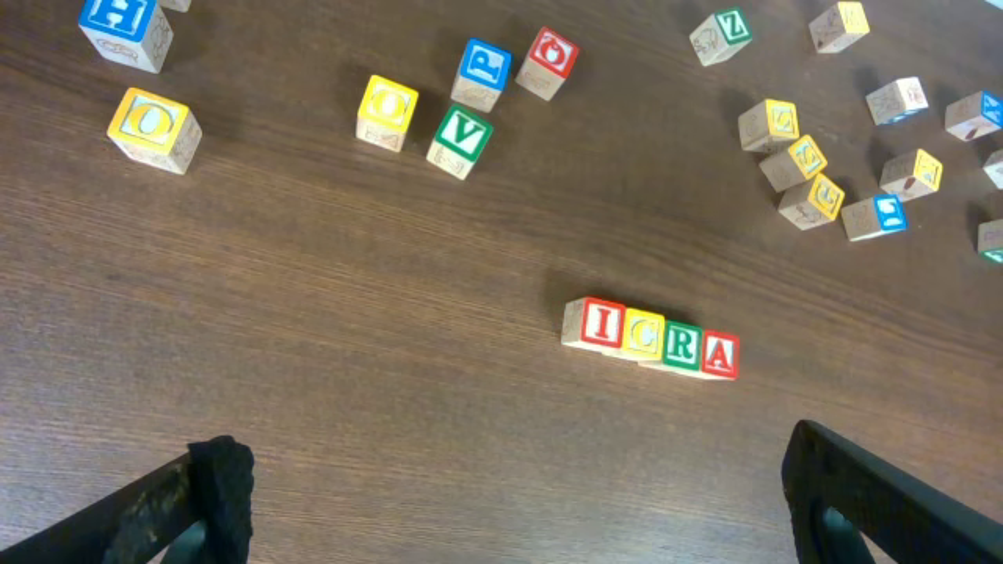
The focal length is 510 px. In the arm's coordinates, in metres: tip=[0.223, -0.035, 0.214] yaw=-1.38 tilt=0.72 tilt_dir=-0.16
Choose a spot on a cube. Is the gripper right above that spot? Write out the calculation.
Cube: at (123, 24)
Going straight down, the gripper lands at: (389, 412)
Offset right in the image ≈ -0.156 m
Offset up in the image ≈ 0.203 m
Image right, in the arm's axes = (cos(yaw), sin(yaw)) = (cos(-1.38), sin(-1.38)) = (0.190, -0.982)
Image up, in the arm's axes = (-sin(yaw), cos(yaw)) = (0.982, 0.190)
Move = offset right × image right + offset up × image up = -0.156 × (0.190, -0.982) + 0.203 × (0.982, 0.190) = (0.170, 0.192) m
New position = tip + move = (0.223, -0.035) + (0.170, 0.192) = (0.393, 0.157) m
Distance to move = √(0.170² + 0.192²) = 0.256 m
Lined up (within 0.02 m)? 0.256 ≥ 0.02, so no
